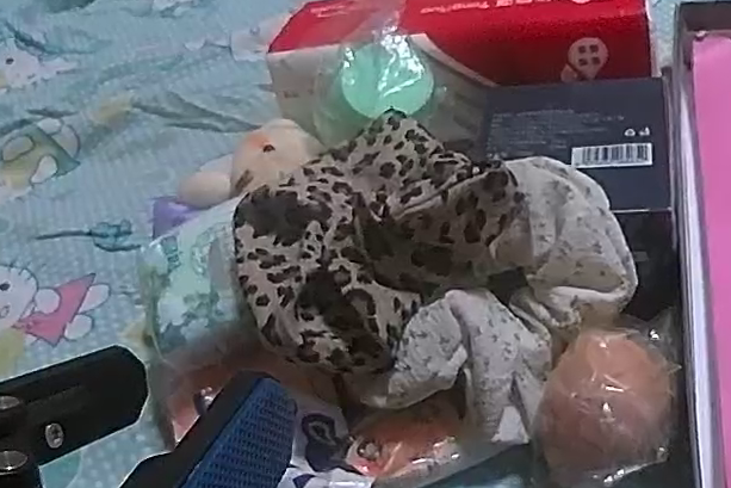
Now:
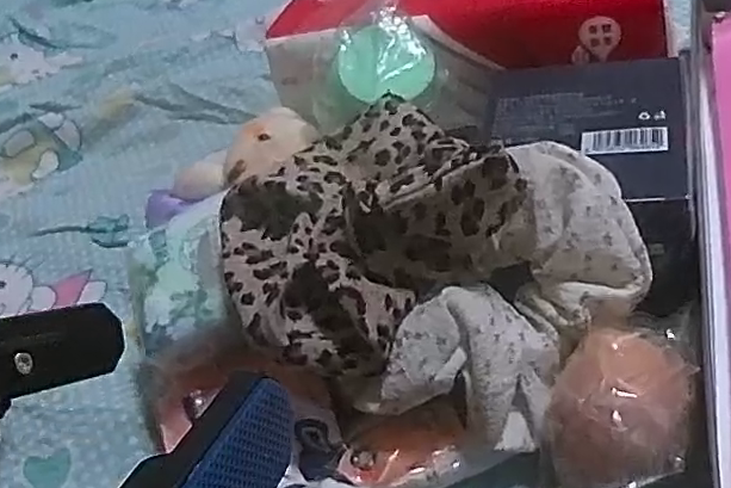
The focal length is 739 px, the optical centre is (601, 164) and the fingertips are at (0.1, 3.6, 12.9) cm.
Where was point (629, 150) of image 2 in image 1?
[615, 165]
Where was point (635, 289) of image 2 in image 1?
[621, 293]
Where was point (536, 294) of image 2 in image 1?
[529, 297]
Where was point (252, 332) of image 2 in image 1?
[265, 332]
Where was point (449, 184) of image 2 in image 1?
[454, 196]
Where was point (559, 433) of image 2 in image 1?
[551, 426]
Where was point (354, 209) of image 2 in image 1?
[364, 218]
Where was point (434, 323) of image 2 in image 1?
[438, 324]
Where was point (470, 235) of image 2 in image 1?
[472, 243]
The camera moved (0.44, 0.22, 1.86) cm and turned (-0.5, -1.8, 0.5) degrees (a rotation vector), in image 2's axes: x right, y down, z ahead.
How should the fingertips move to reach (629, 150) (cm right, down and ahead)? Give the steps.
In image 1: (615, 165)
Lens distortion: small
Without the rotation = (615, 165) rotated by (0.5, 1.8, -0.5) degrees = (638, 158)
Parallax in x = 638 - 629 = 9 px, too small to triangulate
Depth by eye ≈ 24.6 cm
Right of the camera = (x - centre x) × depth / focal length = (629 - 601) × 24.6 / 739 = 0.9 cm
Down from the camera = (y - centre y) × depth / focal length = (150 - 164) × 24.6 / 739 = -0.5 cm
From the fingertips = (right, down, depth) - fingertips = (0.9, -0.5, 24.6) - (0.1, 3.6, 12.9) = (0.8, -4.1, 11.7) cm
Between the fingers? no
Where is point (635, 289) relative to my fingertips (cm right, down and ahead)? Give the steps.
In image 1: (621, 293)
Lens distortion: too large to triangulate
Depth by eye ≈ 22.2 cm
Right of the camera = (x - centre x) × depth / focal length = (635 - 601) × 22.2 / 739 = 1.0 cm
Down from the camera = (y - centre y) × depth / focal length = (289 - 164) × 22.2 / 739 = 3.8 cm
From the fingertips = (right, down, depth) - fingertips = (1.0, 3.8, 22.2) - (0.1, 3.6, 12.9) = (0.9, 0.2, 9.3) cm
Between the fingers? no
